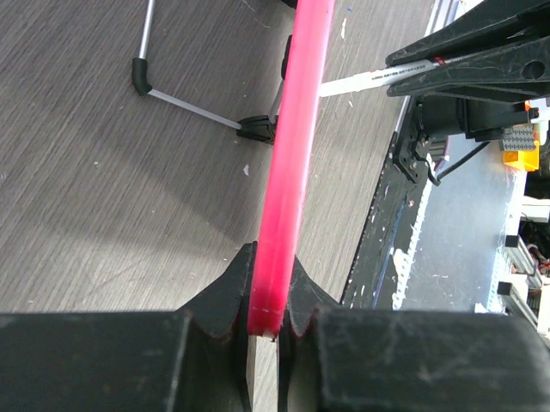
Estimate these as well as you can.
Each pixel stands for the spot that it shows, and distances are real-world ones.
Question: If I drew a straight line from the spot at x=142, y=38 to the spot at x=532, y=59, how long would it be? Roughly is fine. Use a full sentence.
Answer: The direct distance between the spot at x=142, y=38 and the spot at x=532, y=59 works out to 25 cm.

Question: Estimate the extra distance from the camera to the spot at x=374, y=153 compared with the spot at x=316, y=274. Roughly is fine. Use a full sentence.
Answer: Depth-wise, the spot at x=374, y=153 exceeds the spot at x=316, y=274 by 8 cm.

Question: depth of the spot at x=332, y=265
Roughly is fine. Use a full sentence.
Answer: The photo places the spot at x=332, y=265 at a depth of 42 cm.

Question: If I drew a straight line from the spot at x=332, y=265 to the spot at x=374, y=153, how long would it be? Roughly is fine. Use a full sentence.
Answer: Measured point to point, the spot at x=332, y=265 and the spot at x=374, y=153 are 16 cm apart.

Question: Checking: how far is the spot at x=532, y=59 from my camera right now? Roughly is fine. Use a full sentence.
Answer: The depth of the spot at x=532, y=59 is 16 cm.

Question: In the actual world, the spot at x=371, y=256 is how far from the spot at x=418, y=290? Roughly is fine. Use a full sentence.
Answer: The actual distance between the spot at x=371, y=256 and the spot at x=418, y=290 is close to 14 cm.

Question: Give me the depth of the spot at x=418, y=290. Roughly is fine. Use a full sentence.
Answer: In camera coordinates, the spot at x=418, y=290 has a depth of 56 cm.

